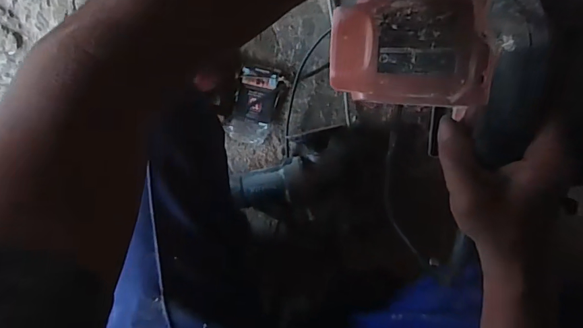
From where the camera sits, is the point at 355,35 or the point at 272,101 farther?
the point at 272,101

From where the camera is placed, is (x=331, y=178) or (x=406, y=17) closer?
(x=406, y=17)

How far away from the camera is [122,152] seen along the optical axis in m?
0.21

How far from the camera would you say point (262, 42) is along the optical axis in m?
0.71

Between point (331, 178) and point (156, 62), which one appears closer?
point (156, 62)

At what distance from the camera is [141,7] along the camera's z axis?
207mm

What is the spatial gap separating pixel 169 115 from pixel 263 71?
335mm

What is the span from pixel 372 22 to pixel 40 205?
27.2 cm

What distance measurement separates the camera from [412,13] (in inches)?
13.07

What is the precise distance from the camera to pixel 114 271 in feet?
0.65

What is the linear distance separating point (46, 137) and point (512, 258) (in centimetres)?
30.1

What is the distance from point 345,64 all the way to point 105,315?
256 mm

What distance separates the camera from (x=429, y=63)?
331 mm

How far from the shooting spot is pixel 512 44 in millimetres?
247

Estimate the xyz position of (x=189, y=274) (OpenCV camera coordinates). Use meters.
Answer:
(-0.105, 0.114, 0.423)

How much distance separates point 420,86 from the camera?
1.129 feet

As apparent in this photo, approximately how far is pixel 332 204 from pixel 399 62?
398mm

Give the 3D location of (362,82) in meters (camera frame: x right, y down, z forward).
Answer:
(0.060, -0.069, 0.353)

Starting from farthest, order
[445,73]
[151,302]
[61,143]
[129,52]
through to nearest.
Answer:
1. [151,302]
2. [445,73]
3. [129,52]
4. [61,143]

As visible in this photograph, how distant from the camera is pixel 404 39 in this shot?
33.1 centimetres

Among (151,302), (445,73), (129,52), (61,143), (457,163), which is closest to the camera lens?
(61,143)

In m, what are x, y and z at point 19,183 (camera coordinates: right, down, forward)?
(-0.117, 0.008, 0.173)

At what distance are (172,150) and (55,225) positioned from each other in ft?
0.77
